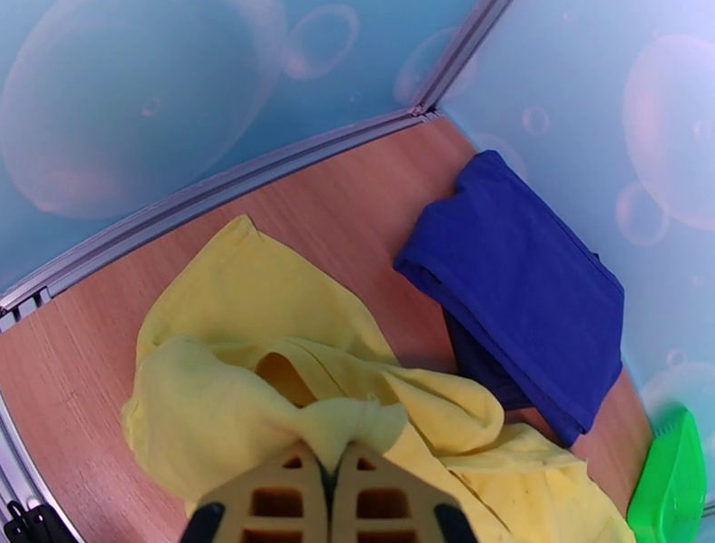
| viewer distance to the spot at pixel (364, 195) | 44cm |
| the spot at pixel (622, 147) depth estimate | 44cm |
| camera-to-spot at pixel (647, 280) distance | 49cm |
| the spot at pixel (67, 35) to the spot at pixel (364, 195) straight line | 35cm |
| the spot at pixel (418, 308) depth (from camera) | 40cm |
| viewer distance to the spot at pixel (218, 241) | 34cm |
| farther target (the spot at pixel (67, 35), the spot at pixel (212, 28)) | the spot at pixel (212, 28) |
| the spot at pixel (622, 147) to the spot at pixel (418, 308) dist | 41cm |
